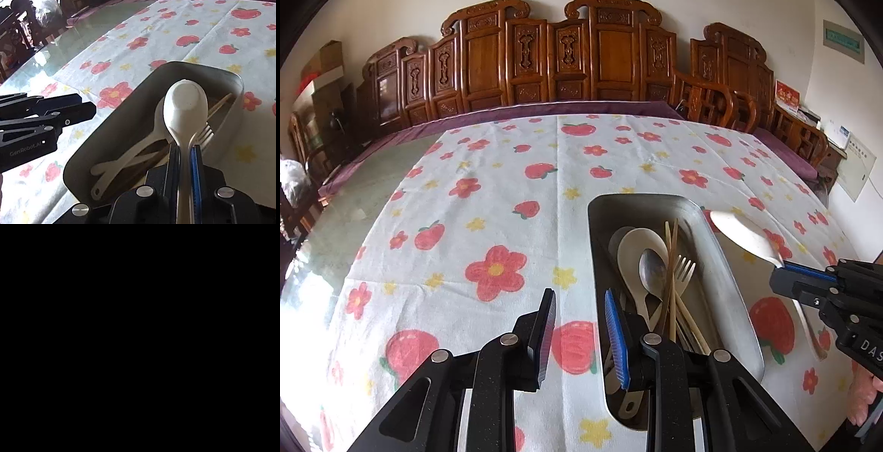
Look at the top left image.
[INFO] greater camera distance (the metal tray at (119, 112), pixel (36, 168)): pixel (36, 168)
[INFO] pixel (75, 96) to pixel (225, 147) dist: 0.174 metres
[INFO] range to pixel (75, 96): 0.228 metres
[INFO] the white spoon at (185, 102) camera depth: 0.131 metres
